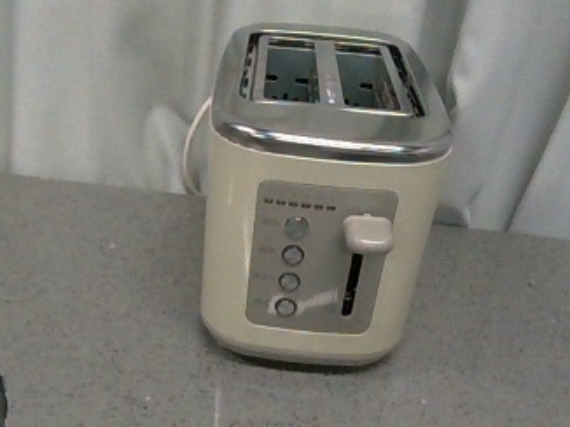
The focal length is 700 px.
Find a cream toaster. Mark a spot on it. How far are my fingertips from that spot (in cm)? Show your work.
Where the fingertips would meet: at (294, 394), depth ≈ 10.2 cm
Cream toaster: at (331, 139), depth ≈ 40.0 cm
Ahead = object depth - fingertip depth = 40.0 - 10.2 = 29.8 cm
Right of the fingertips ≈ 5.1 cm
Down from the fingertips ≈ -9.2 cm
Total distance = sqrt(ahead^2 + right^2 + down^2) = sqrt(29.8^2 + 5.1^2 + (-9.2)^2) = 31.6 cm
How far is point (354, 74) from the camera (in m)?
0.528
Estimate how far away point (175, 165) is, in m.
0.692
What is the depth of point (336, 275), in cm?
44.0
